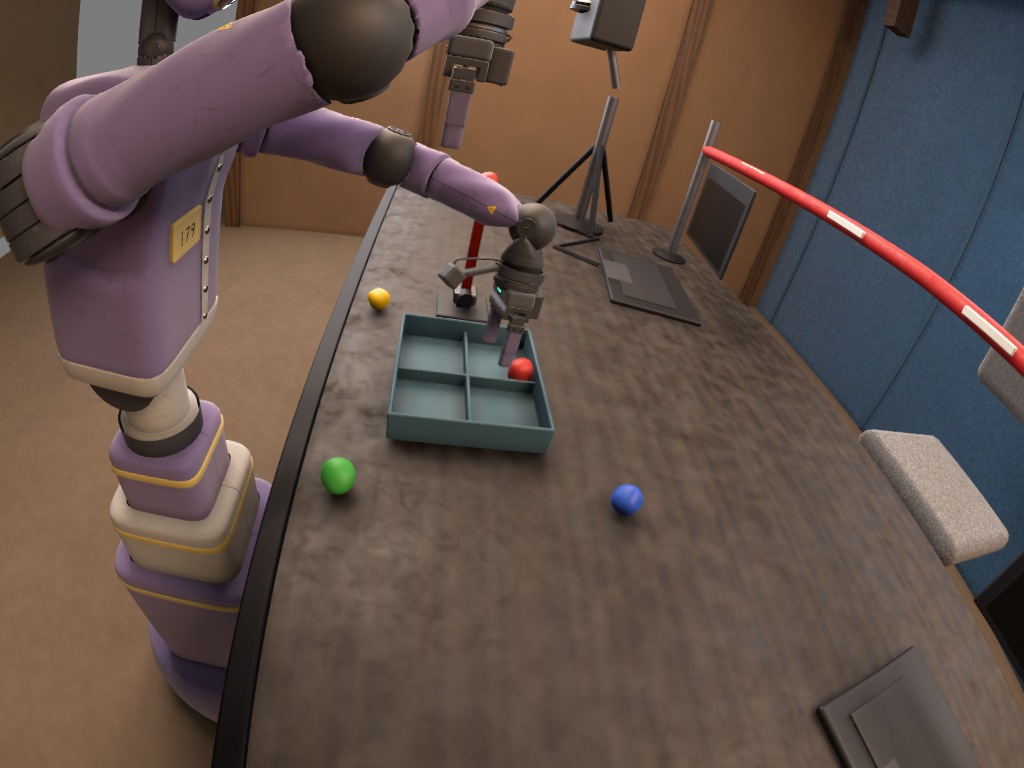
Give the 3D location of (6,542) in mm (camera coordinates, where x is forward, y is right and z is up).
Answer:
(903, -1493, -468)

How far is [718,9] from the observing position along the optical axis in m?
2.299

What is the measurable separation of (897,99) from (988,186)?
36.76 inches

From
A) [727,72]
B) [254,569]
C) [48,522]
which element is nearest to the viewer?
[254,569]

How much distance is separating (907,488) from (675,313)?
911mm

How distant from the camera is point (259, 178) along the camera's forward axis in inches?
106.23

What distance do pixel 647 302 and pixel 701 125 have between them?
2.320 meters

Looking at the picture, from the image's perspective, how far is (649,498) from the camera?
66.9 cm

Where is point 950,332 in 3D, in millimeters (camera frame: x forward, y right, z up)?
(1907, 2258, 265)

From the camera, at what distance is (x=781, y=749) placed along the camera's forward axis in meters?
0.386

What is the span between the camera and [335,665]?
0.398 meters

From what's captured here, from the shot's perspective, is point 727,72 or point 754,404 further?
point 727,72

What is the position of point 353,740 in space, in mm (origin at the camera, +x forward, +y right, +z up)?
(344, -136, -306)

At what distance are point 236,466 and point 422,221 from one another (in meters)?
0.896

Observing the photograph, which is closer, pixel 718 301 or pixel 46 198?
pixel 46 198

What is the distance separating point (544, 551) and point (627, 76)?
9.574ft

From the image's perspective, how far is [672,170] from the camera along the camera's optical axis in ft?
9.689

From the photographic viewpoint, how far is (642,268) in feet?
4.477

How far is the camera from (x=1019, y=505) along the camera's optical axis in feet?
4.587

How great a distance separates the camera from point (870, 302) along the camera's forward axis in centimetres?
248.9

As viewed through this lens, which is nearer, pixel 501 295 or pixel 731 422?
pixel 501 295

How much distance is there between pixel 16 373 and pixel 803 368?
4.300 metres

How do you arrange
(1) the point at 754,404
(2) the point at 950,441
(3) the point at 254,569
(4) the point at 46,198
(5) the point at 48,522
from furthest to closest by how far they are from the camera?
(2) the point at 950,441 > (5) the point at 48,522 > (1) the point at 754,404 > (3) the point at 254,569 > (4) the point at 46,198
